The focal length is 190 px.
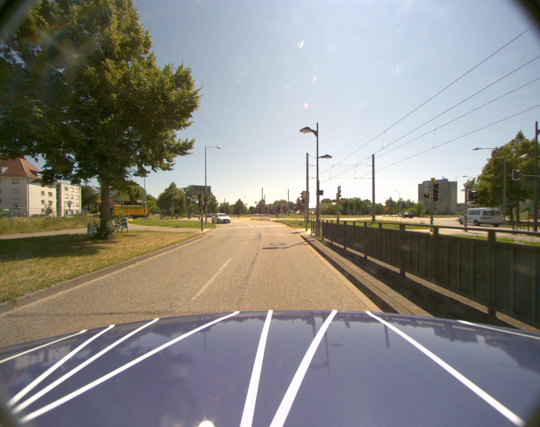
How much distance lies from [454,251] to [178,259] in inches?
414

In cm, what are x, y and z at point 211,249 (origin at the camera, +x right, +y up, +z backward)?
(-282, -157, -893)

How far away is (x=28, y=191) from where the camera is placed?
5305 centimetres

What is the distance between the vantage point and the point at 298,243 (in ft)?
31.9

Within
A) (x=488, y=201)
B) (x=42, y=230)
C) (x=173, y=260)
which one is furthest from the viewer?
(x=488, y=201)

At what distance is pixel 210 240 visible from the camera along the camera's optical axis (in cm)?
1169

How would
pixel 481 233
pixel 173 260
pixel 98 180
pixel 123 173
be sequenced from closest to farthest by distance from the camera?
pixel 173 260 → pixel 98 180 → pixel 123 173 → pixel 481 233

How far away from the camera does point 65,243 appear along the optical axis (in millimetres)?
9915

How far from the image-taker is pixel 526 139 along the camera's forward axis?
24890 mm

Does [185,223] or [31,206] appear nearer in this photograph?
[185,223]

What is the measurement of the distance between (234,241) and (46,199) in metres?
83.4

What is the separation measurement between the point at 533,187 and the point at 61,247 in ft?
146

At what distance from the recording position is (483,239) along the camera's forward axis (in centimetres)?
1021

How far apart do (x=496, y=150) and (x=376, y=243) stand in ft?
124

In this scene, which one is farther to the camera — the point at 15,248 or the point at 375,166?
the point at 375,166

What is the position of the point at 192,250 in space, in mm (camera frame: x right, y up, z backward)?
(-3577, -1602, -8653)

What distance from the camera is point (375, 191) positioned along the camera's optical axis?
2309 centimetres

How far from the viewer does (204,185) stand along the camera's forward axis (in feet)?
72.5

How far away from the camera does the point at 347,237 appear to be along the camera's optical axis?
601 centimetres

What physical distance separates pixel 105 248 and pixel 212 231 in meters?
8.56

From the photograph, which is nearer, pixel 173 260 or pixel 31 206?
pixel 173 260

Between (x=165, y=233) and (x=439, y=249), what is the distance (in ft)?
56.8

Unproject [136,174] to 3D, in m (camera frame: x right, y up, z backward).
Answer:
(-9.48, 2.87, -13.33)
